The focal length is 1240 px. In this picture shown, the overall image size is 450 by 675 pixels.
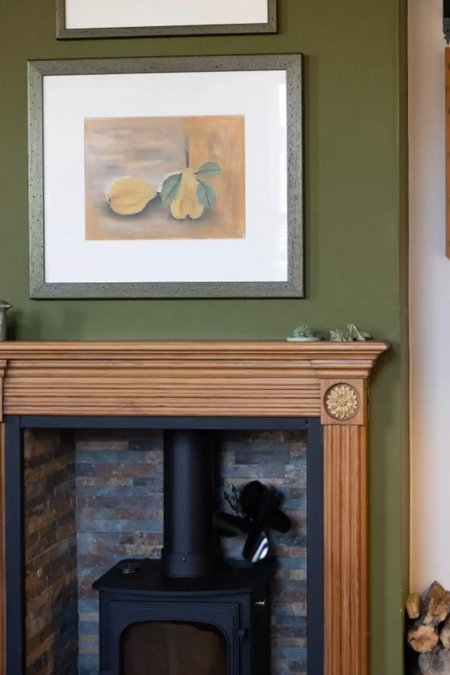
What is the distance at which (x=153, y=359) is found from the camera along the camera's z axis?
10.2 feet

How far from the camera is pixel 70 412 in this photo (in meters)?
3.15

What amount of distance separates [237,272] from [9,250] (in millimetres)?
599

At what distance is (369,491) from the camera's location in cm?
315

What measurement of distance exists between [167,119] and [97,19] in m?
0.32

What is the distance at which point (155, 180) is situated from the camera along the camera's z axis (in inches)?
125

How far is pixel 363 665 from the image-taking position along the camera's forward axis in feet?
10.2

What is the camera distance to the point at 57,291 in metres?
3.19

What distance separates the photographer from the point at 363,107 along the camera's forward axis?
3.13 m

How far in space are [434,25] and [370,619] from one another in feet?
5.63

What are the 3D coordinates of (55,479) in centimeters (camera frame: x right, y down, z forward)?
(-48, 40, 349)

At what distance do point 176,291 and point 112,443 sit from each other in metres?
0.70

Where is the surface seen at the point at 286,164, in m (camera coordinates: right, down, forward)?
(0.16, -0.44, 3.14)

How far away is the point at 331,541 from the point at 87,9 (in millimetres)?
1486

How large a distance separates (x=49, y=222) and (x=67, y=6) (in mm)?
558

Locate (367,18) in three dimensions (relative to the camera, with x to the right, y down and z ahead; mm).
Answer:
(360, -803, 3111)

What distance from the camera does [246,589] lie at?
10.6 ft

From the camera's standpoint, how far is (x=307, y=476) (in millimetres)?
3192
